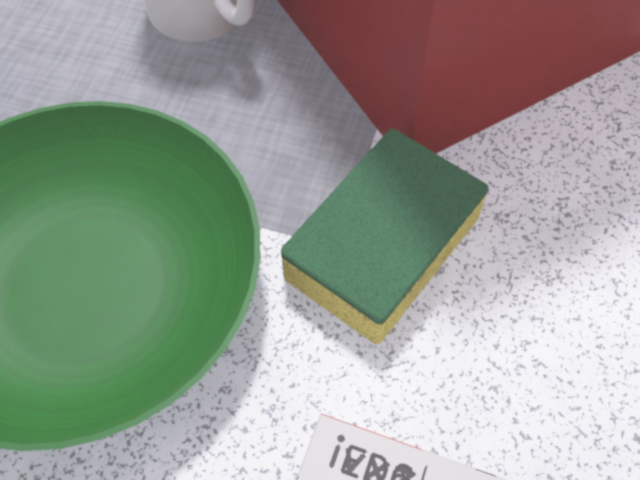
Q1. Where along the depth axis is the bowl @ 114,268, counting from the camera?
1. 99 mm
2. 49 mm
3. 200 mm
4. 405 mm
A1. 4. 405 mm

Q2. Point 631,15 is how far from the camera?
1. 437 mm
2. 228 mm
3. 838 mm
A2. 1. 437 mm

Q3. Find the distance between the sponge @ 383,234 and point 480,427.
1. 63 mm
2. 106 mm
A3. 2. 106 mm

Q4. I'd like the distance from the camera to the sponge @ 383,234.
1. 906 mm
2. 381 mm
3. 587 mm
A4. 2. 381 mm

